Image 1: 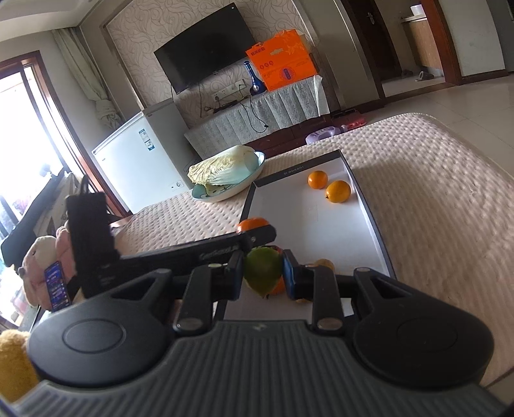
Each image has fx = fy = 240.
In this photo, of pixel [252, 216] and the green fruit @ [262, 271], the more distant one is pixel [252, 216].
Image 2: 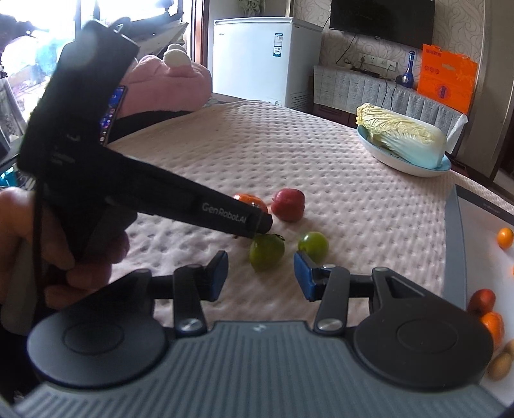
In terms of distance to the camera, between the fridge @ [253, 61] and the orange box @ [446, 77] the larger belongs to the fridge.
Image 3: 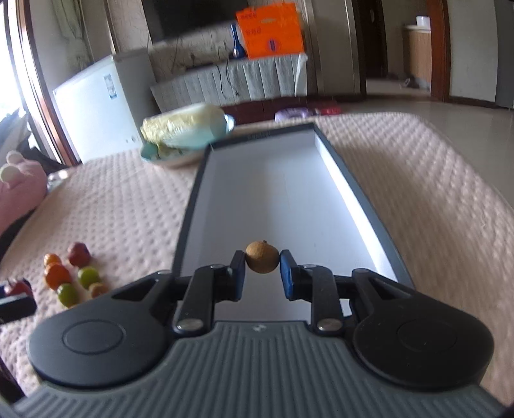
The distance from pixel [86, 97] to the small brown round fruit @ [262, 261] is 209.2 cm.
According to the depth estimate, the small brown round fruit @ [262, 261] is 12.4 cm from the camera.
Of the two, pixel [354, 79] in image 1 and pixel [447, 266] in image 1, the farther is pixel [354, 79] in image 1.
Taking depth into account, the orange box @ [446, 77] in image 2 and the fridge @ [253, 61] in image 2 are 146.2 cm apart.
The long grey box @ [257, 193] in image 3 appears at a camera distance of 29.9 cm.
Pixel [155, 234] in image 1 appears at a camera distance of 55.4 cm.
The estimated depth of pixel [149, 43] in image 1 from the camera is 186.1 cm.
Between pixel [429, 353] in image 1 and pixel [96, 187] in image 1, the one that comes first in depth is pixel [429, 353] in image 1.
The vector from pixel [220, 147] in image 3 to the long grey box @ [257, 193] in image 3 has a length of 11.7 cm.
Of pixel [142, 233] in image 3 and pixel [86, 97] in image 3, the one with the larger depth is pixel [86, 97] in image 3.
